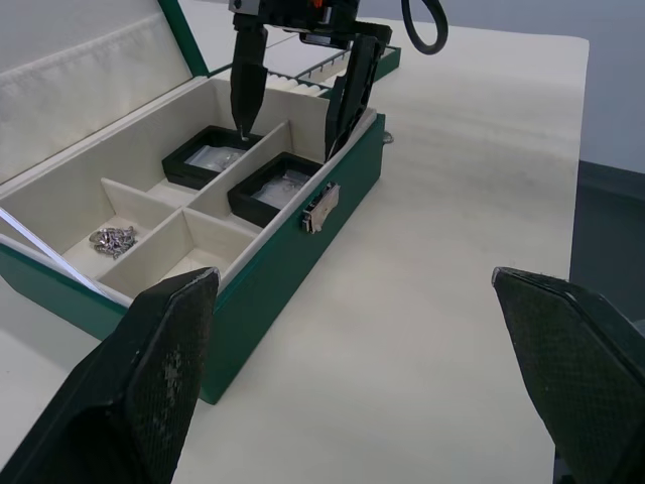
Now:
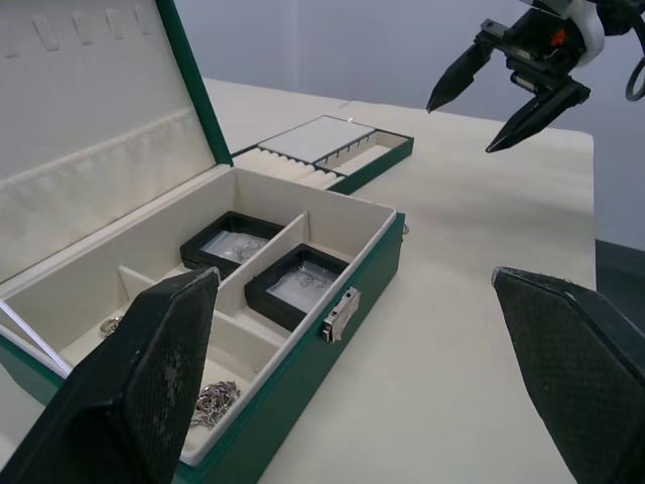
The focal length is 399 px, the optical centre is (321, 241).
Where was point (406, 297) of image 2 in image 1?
[389, 201]
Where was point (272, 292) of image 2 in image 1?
[256, 198]
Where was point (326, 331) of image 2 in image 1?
[305, 221]
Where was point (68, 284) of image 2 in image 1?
[50, 195]
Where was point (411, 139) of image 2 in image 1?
[398, 50]
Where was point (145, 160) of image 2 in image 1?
[117, 70]
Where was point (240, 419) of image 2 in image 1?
[222, 297]
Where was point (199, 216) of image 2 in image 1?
[178, 129]
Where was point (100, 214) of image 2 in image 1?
[75, 126]
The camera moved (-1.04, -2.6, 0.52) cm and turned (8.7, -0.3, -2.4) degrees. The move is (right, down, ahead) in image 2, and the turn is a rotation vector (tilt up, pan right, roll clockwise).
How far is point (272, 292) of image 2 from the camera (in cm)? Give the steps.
Same point in image 1: (256, 198)
Lens distortion: small
Without the rotation = (256, 198) rotated by (-8.7, 0.3, 2.4) degrees = (259, 256)
Disparity in y = 256 − 292 = -36 px
Pixels from centre = 256 − 241 = 15 px
Depth = (focal length × move down − pixels from centre × move ahead) / disparity = (399 × (-2.6) − 15 × 0.52) / (-36) = (-1037.4 − 7.8) / (-36) = -1045.2 / (-36) = 29.0 cm
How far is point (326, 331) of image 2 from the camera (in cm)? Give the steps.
Same point in image 1: (305, 221)
Lens distortion: small
Without the rotation = (305, 221) rotated by (-8.7, 0.3, 2.4) degrees = (307, 281)
Disparity in y = 281 − 331 = -50 px
Pixels from centre = 281 − 241 = 40 px
Depth = (focal length × move down − pixels from centre × move ahead) / disparity = (399 × (-2.6) − 40 × 0.52) / (-50) = (-1037.4 − 20.8) / (-50) = -1058.2 / (-50) = 21.2 cm
